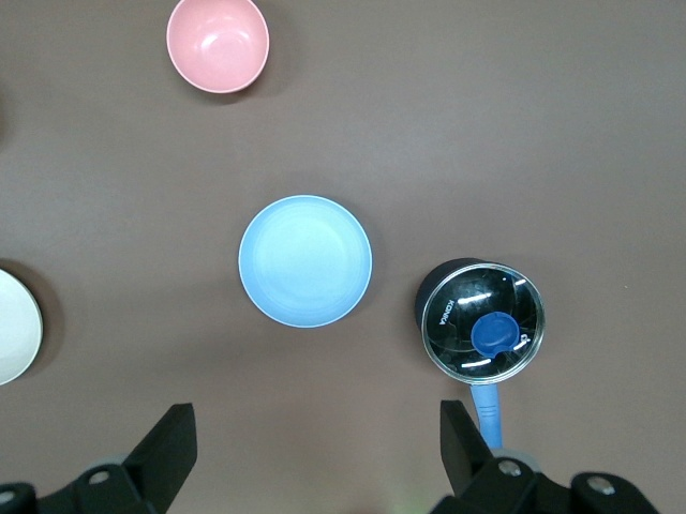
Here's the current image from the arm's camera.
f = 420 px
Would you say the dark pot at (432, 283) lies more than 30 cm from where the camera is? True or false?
True.
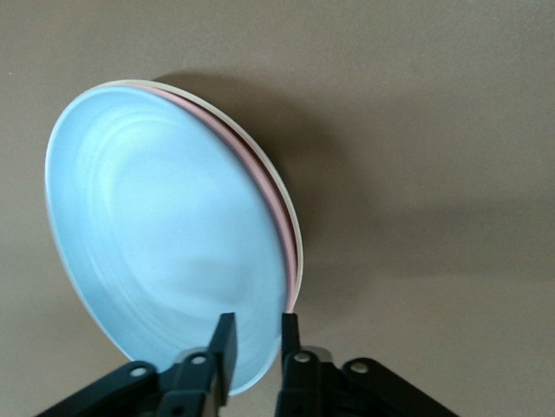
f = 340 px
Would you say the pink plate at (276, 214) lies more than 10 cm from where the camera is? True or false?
True.
